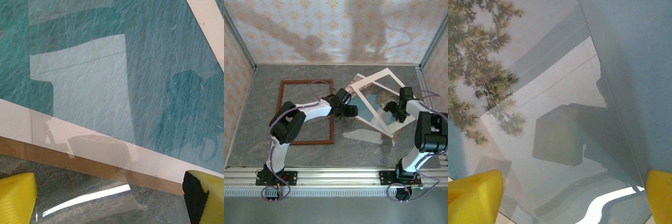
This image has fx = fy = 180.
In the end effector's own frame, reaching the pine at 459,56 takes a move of 6.7cm to the left, 5.4cm up and 4.1cm forward.
